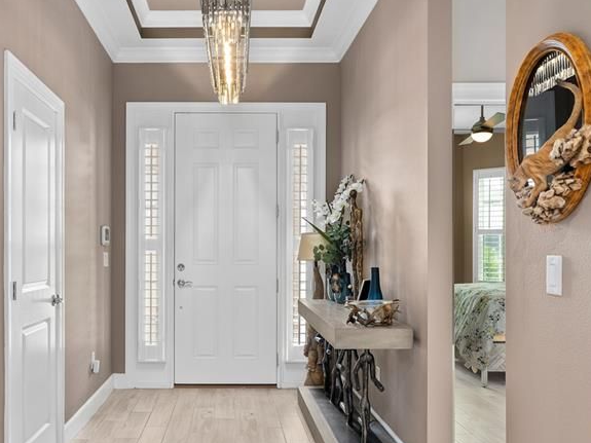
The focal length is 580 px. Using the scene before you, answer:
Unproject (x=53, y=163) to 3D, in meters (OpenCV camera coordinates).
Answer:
(-1.39, -0.33, 3.23)

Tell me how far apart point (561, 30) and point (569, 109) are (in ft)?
0.86

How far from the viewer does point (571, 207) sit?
1758 mm

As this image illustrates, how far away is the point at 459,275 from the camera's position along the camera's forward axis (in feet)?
29.5

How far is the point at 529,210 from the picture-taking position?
1.93m

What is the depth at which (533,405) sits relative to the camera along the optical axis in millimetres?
1987

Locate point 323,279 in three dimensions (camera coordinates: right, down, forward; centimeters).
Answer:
(21, 47, 478)

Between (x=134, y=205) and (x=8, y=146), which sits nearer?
(x=8, y=146)

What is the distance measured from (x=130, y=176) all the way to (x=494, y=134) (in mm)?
5201

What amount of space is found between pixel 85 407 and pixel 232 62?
2517 millimetres

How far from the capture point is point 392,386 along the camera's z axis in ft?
11.7

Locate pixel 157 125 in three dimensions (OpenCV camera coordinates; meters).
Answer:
(-1.22, -0.84, 5.06)

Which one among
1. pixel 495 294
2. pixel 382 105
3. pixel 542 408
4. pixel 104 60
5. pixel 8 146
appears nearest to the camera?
pixel 542 408

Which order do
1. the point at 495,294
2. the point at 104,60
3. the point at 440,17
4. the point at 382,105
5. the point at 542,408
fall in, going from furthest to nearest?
the point at 495,294 > the point at 104,60 > the point at 382,105 > the point at 440,17 > the point at 542,408

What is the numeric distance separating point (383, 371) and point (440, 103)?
5.63ft

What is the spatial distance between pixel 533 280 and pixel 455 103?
5.11 meters

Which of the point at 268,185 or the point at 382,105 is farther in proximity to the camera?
the point at 268,185

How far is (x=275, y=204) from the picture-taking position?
5.13 meters

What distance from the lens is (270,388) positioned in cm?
502

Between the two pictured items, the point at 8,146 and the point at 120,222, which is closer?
the point at 8,146

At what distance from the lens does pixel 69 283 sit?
3.54m

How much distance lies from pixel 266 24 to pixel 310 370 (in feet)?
9.20

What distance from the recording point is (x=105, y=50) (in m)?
4.69
